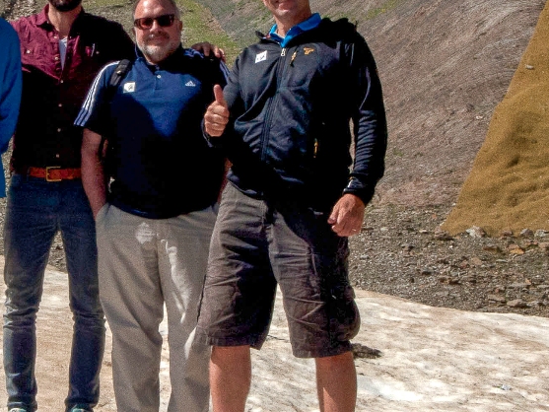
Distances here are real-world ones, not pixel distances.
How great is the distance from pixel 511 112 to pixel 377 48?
6.30 metres

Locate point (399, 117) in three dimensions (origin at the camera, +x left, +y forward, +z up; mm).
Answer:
(-1942, 17167, 1398)

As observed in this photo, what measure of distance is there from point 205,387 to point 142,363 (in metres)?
0.28

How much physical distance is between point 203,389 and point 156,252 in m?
0.60

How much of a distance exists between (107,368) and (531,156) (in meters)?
9.36

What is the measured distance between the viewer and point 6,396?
17.8 feet

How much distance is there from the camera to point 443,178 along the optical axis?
14.8m

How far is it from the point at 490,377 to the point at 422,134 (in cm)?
875

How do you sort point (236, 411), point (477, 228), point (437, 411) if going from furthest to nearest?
point (477, 228), point (437, 411), point (236, 411)

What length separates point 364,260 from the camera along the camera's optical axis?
1236 centimetres

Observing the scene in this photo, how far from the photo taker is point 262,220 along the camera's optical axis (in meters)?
4.13

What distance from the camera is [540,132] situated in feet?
48.7

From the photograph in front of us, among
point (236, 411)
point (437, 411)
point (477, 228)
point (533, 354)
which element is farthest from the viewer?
point (477, 228)

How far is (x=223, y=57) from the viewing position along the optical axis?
15.6 feet

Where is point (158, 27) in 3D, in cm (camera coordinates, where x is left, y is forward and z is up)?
(50, 452, 76)

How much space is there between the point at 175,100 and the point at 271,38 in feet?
1.56

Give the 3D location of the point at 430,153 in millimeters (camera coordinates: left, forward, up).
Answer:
(-2172, 15514, 758)

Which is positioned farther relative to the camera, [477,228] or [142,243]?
[477,228]

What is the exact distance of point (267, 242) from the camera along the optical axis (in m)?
4.14

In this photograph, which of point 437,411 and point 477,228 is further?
point 477,228

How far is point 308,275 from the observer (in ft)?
13.3

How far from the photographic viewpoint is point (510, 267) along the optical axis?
1221cm
